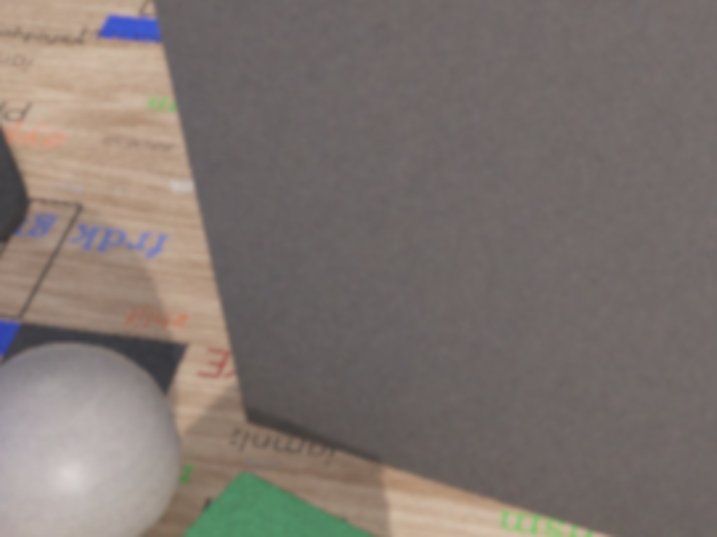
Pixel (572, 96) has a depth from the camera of 38 cm.
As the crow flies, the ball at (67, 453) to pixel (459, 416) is 12 cm.
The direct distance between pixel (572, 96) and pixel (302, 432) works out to 19 cm.
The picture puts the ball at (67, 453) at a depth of 46 cm.
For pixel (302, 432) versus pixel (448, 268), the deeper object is pixel (302, 432).
